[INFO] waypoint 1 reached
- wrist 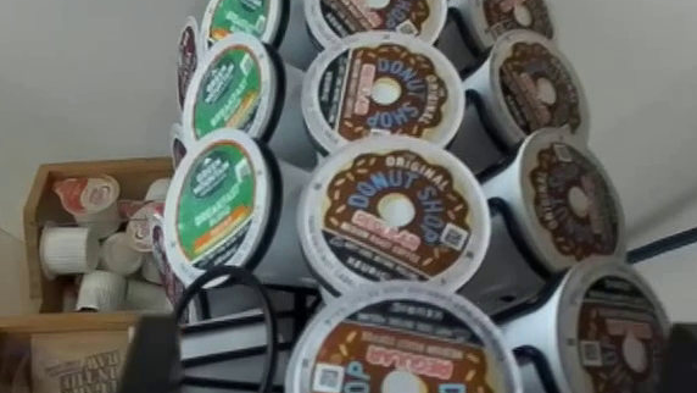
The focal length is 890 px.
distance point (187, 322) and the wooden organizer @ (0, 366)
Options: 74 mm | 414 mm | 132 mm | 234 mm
234 mm
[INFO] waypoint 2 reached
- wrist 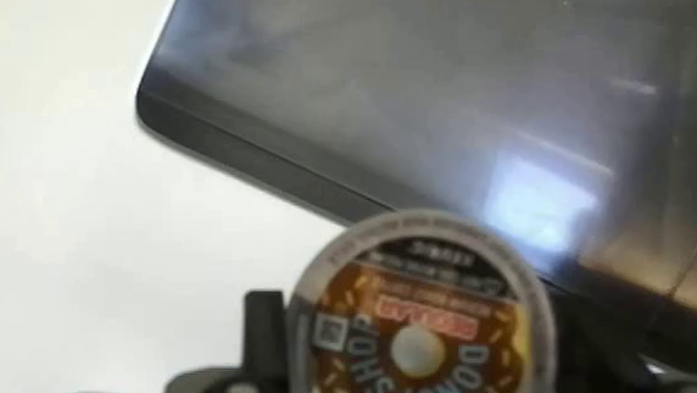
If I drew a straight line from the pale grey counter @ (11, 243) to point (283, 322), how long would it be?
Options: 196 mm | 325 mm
325 mm
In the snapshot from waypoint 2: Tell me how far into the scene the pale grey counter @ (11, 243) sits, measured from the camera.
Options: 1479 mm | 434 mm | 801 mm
434 mm
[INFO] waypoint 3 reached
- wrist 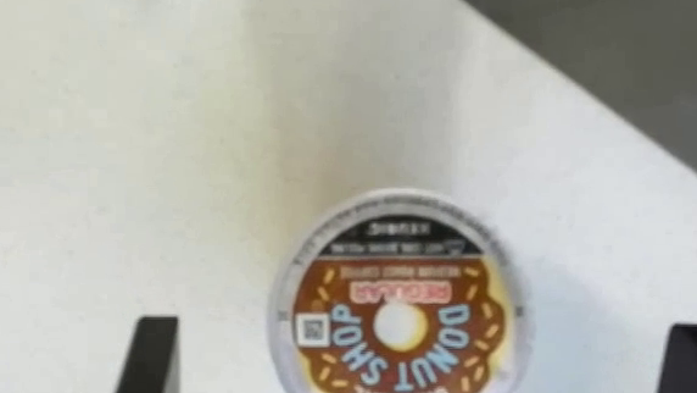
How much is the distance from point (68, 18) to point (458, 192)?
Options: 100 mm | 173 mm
100 mm
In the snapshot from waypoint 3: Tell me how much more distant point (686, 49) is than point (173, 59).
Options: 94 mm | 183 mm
183 mm
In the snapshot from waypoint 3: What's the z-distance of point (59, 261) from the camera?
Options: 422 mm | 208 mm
208 mm
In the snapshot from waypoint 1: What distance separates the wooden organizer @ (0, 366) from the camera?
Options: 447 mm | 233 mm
447 mm
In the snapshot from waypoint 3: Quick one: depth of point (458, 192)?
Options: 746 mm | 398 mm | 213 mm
213 mm
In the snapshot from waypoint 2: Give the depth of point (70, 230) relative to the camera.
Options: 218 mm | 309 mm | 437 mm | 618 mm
437 mm
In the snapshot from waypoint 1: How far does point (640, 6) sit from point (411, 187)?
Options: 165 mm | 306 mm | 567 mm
306 mm
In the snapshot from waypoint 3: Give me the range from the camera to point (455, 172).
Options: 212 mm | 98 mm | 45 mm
212 mm
